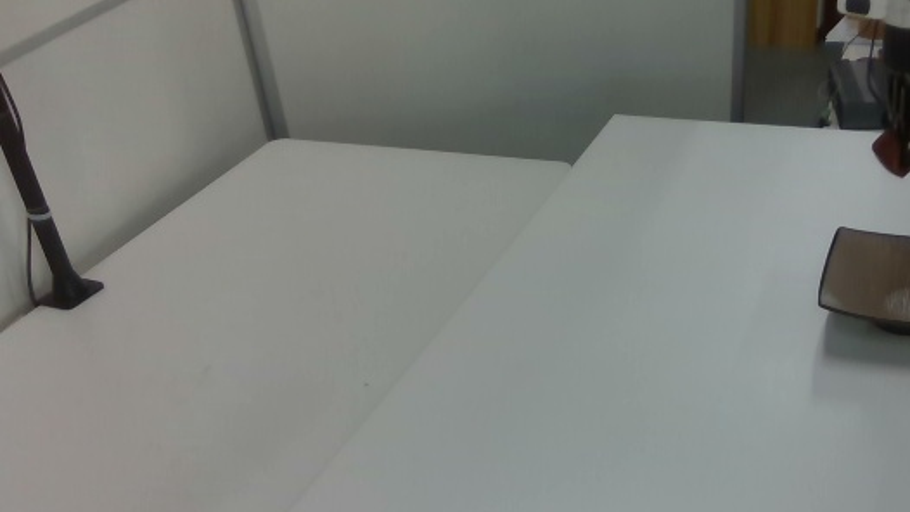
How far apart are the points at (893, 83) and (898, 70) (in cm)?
5.0
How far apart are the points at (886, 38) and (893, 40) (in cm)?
1.4
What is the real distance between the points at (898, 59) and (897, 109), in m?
0.086
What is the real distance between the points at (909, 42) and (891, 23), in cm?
2.9
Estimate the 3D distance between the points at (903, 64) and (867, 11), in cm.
7.3
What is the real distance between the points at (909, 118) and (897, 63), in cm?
7.7
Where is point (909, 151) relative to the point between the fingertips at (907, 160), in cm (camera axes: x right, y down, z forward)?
-0.8, -0.4, -2.9
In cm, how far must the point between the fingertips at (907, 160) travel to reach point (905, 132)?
5.4
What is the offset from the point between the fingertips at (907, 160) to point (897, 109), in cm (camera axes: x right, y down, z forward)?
-2.5, -5.2, -3.8
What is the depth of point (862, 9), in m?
1.203
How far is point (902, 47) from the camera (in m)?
1.194
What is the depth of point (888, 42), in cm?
120.9
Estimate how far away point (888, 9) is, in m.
1.176
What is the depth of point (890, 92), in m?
1.301
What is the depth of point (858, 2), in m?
1.201
